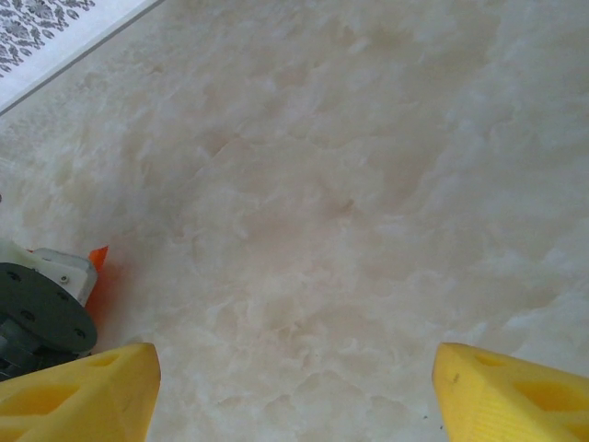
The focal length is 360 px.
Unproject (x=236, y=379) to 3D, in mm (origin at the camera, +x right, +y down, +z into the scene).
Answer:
(-39, 104, 243)

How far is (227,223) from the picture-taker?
289 millimetres

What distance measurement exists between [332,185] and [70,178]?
0.36 m

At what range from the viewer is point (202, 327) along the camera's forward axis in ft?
0.89

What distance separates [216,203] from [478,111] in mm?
202

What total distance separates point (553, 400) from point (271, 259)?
200mm

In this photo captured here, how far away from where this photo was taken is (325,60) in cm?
28.9

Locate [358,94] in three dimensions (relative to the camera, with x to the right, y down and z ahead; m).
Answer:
(0.046, -0.095, 0.263)

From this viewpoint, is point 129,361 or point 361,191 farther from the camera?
point 361,191

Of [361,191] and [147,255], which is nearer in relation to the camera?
[361,191]

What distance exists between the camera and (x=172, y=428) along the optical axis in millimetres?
258

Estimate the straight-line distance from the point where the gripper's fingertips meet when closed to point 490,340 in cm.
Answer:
13.0

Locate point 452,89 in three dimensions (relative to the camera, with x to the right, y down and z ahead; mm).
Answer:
(100, -85, 227)

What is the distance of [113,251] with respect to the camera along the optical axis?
355 millimetres

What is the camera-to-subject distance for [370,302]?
21.4 centimetres

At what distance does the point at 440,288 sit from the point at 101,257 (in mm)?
302

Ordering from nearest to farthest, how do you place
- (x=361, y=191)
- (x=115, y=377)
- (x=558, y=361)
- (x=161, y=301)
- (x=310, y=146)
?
(x=115, y=377) → (x=558, y=361) → (x=361, y=191) → (x=310, y=146) → (x=161, y=301)

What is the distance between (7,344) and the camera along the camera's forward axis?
0.14 m

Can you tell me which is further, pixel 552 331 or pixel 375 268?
pixel 375 268

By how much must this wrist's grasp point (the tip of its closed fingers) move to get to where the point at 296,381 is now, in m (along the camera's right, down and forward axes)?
(0.001, 0.061, 0.129)

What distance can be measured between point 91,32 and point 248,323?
0.50 meters

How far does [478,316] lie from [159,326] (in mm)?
235

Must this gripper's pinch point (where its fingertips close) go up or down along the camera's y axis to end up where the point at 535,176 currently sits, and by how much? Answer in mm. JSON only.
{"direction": "up", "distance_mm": 61}

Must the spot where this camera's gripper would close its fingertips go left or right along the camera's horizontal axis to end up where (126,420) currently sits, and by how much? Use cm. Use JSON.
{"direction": "left", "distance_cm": 3.7}

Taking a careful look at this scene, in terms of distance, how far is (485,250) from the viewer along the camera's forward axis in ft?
0.63

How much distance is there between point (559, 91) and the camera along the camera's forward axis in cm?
19.6

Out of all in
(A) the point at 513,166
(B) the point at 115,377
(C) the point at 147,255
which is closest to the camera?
(B) the point at 115,377
